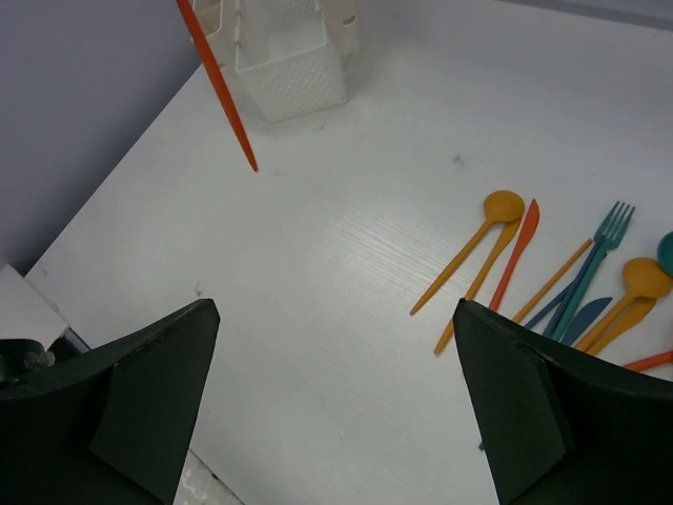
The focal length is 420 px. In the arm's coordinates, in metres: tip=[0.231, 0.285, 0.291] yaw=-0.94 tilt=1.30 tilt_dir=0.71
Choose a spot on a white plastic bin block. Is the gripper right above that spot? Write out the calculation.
White plastic bin block: pixel (288, 60)
Spot straight below the gripper: (417, 393)
Error right in the image ≈ -0.112 m
Error up in the image ≈ 0.375 m
Image right, in the arm's axes = (cos(yaw), sin(yaw)) = (cos(-0.94), sin(-0.94)) = (0.590, -0.808)
Image up, in the arm's axes = (-sin(yaw), cos(yaw)) = (0.808, 0.590)
Move = error right × image right + error up × image up = -0.112 × (0.590, -0.808) + 0.375 × (0.808, 0.590) = (0.237, 0.312) m
Target = tip + move = (0.231, 0.285) + (0.237, 0.312) = (0.468, 0.597) m
Length of the move = √(0.237² + 0.312²) = 0.392 m
Lined up (within 0.02 m)? 0.392 ≥ 0.02, so no
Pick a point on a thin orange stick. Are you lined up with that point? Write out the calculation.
Thin orange stick: pixel (197, 34)
Spot straight below the gripper: (417, 393)
Error right in the image ≈ -0.080 m
Error up in the image ≈ 0.166 m
Image right, in the arm's axes = (cos(yaw), sin(yaw)) = (cos(-0.94), sin(-0.94)) = (0.590, -0.808)
Image up, in the arm's axes = (-sin(yaw), cos(yaw)) = (0.808, 0.590)
Move = error right × image right + error up × image up = -0.080 × (0.590, -0.808) + 0.166 × (0.808, 0.590) = (0.087, 0.163) m
Target = tip + move = (0.231, 0.285) + (0.087, 0.163) = (0.318, 0.448) m
Length of the move = √(0.087² + 0.163²) = 0.185 m
Lined up (within 0.02 m)? 0.185 ≥ 0.02, so no
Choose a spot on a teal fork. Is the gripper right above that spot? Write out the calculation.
Teal fork: pixel (608, 237)
Spot straight below the gripper: (417, 393)
Error right in the image ≈ 0.199 m
Error up in the image ≈ 0.141 m
Image right, in the arm's axes = (cos(yaw), sin(yaw)) = (cos(-0.94), sin(-0.94)) = (0.590, -0.808)
Image up, in the arm's axes = (-sin(yaw), cos(yaw)) = (0.808, 0.590)
Move = error right × image right + error up × image up = 0.199 × (0.590, -0.808) + 0.141 × (0.808, 0.590) = (0.231, -0.078) m
Target = tip + move = (0.231, 0.285) + (0.231, -0.078) = (0.462, 0.207) m
Length of the move = √(0.231² + (-0.078)²) = 0.244 m
Lined up (within 0.02 m)? 0.244 ≥ 0.02, so no
